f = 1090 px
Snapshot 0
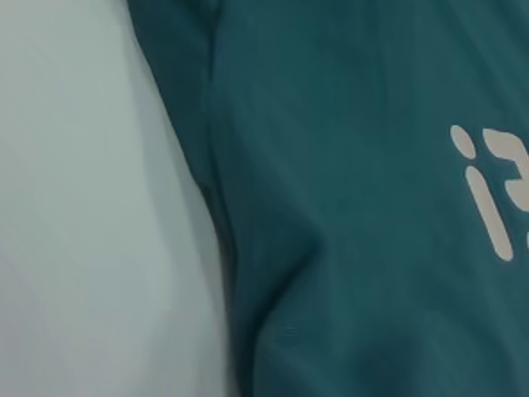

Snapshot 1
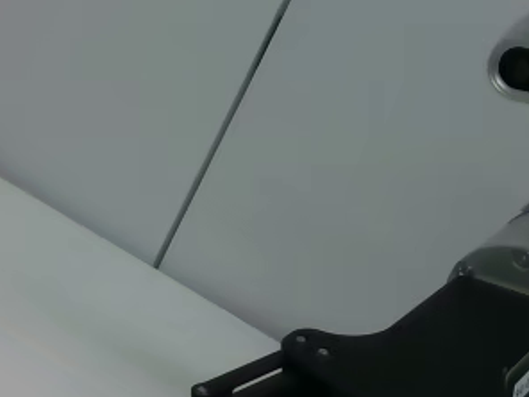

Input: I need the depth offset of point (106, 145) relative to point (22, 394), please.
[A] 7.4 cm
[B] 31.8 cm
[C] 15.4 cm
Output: B
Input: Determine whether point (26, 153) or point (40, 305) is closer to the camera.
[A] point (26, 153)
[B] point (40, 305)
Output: B
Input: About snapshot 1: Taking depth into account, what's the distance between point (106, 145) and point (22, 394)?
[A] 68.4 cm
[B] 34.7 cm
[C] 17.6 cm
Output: B
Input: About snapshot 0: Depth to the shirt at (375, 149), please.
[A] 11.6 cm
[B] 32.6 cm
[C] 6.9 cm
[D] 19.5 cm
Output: B
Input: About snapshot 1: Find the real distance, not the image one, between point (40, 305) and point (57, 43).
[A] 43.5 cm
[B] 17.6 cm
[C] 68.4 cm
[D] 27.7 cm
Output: D
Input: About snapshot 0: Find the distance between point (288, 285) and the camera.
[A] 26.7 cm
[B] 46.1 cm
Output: A
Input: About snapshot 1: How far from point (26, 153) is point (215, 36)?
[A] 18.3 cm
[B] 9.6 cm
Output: A
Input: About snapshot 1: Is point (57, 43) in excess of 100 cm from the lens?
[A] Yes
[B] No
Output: B
